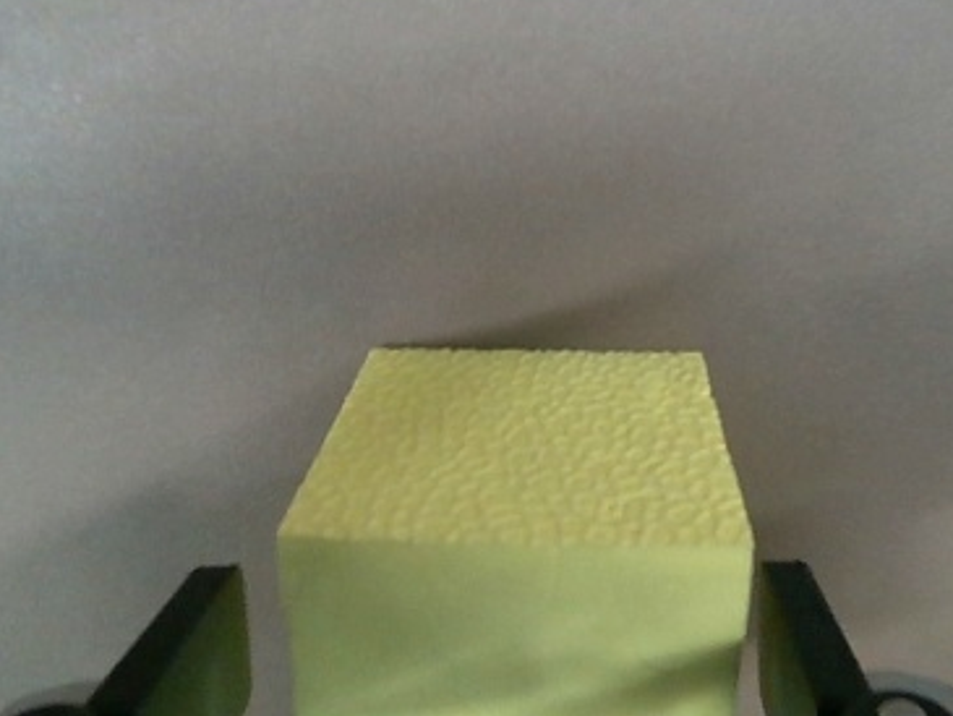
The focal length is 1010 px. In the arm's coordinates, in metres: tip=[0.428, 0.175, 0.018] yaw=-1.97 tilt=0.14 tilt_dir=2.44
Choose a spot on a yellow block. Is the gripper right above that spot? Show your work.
Yellow block: pixel (515, 638)
Where the gripper would land: (503, 589)
Error right in the image ~ 0.005 m
Error up in the image ~ 0.016 m, after correcting for the viewing angle (in raw pixels, the point is below the landing spot)
Image right, in the arm's axes = (cos(yaw), sin(yaw)) = (cos(-1.97), sin(-1.97)) = (-0.389, -0.921)
Image up, in the arm's axes = (-sin(yaw), cos(yaw)) = (0.921, -0.389)
Move = error right * image right + error up * image up = 0.005 * (-0.389, -0.921) + 0.016 * (0.921, -0.389) = (0.013, -0.011) m
Goal = tip + move = (0.428, 0.175) + (0.013, -0.011) = (0.441, 0.164) m
Distance to move = sqrt(0.013**2 + (-0.011)**2) = 0.017 m
Lined up (within 0.02 m)? 0.017 < 0.02, so yes
